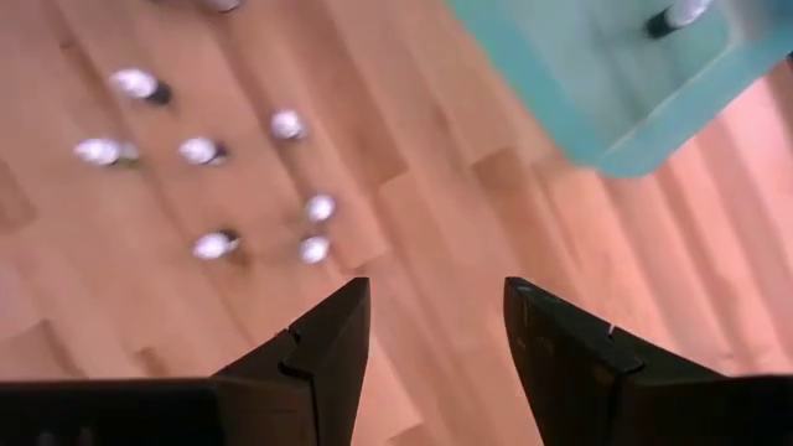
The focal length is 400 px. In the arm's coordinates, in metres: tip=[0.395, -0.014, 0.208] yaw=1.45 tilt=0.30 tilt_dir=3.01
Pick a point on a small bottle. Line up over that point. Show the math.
Small bottle: pixel (133, 81)
Where the gripper would land: (412, 232)
Error right in the image ≈ -0.188 m
Error up in the image ≈ 0.105 m
Image right, in the arm's axes = (cos(yaw), sin(yaw)) = (cos(1.45), sin(1.45)) = (0.121, 0.993)
Image up, in the arm's axes = (-sin(yaw), cos(yaw)) = (-0.993, 0.121)
Move = error right · image right + error up · image up = -0.188 · (0.121, 0.993) + 0.105 · (-0.993, 0.121) = (-0.127, -0.174) m
Goal = tip + move = (0.395, -0.014) + (-0.127, -0.174) = (0.268, -0.188) m
Length of the move = √((-0.127)² + (-0.174)²) = 0.215 m
Lined up before moving (within 0.02 m)? 0.215 ≥ 0.02, so no
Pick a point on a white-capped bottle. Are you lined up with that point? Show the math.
White-capped bottle: pixel (103, 153)
Where the gripper would land: (412, 232)
Error right in the image ≈ -0.211 m
Error up in the image ≈ 0.058 m
Image right, in the arm's axes = (cos(yaw), sin(yaw)) = (cos(1.45), sin(1.45)) = (0.121, 0.993)
Image up, in the arm's axes = (-sin(yaw), cos(yaw)) = (-0.993, 0.121)
Move = error right · image right + error up · image up = -0.211 · (0.121, 0.993) + 0.058 · (-0.993, 0.121) = (-0.083, -0.203) m
Goal = tip + move = (0.395, -0.014) + (-0.083, -0.203) = (0.312, -0.217) m
Length of the move = √((-0.083)² + (-0.203)²) = 0.219 m
Lined up (within 0.02 m)? 0.219 ≥ 0.02, so no
